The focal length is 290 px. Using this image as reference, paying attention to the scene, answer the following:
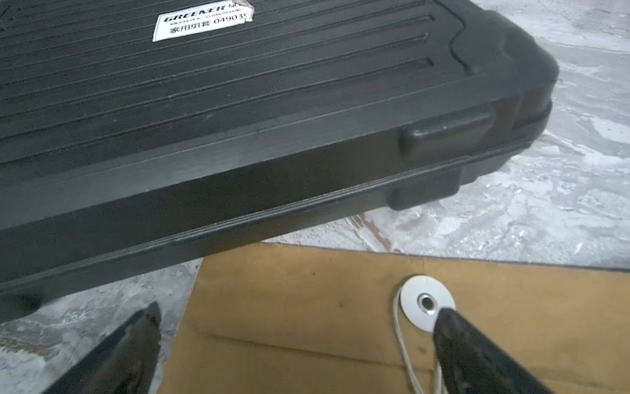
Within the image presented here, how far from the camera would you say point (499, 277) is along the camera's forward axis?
15.1 centimetres

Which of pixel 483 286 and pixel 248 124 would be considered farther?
pixel 483 286

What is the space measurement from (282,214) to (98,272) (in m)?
0.099

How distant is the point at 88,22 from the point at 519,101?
270 millimetres

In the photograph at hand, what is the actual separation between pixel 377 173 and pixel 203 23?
145 millimetres

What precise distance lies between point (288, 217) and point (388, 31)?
11.0cm

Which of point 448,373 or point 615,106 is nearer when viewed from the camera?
point 448,373

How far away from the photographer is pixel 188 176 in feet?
0.357

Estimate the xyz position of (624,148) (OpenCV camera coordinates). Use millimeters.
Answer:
(194, -30, 193)

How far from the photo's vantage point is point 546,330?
0.138 meters

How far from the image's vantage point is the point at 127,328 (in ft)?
0.278

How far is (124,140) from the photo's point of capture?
4.70 inches

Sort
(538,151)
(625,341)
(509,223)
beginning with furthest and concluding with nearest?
(538,151)
(509,223)
(625,341)

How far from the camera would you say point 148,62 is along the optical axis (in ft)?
0.505

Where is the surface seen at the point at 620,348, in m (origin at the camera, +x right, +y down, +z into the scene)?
(0.124, 0.056, 0.134)

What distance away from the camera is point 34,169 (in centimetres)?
11.3

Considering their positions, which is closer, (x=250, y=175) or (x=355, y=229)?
(x=250, y=175)

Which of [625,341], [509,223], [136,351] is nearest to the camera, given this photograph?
[136,351]

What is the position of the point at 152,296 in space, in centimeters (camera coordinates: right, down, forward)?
(-8.8, 4.9, 15.7)

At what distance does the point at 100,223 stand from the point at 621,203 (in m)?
0.266

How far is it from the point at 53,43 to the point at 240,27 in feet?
0.426

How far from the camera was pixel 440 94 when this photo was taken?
0.399ft

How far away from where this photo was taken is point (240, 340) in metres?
0.140
